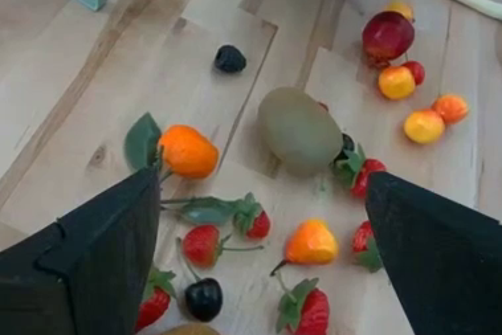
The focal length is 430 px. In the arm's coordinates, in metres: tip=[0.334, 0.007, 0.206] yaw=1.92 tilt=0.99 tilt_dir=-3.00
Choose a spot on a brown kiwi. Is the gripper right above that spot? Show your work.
Brown kiwi: at (302, 129)
Spot straight below the gripper: (156, 313)
Error right in the picture ≈ 0.094 m
Error up in the picture ≈ 0.126 m
Picture right, in the arm's axes = (cos(yaw), sin(yaw)) = (cos(1.92), sin(1.92)) = (-0.342, 0.940)
Picture up, in the arm's axes = (-sin(yaw), cos(yaw)) = (-0.940, -0.342)
Move = error right × picture right + error up × picture up = 0.094 × (-0.342, 0.940) + 0.126 × (-0.940, -0.342) = (-0.151, 0.045) m
New position = tip + move = (0.334, 0.007) + (-0.151, 0.045) = (0.183, 0.052) m
Distance to move = √((-0.151)² + 0.045²) = 0.158 m
Lined up (within 0.02 m)? 0.158 ≥ 0.02, so no
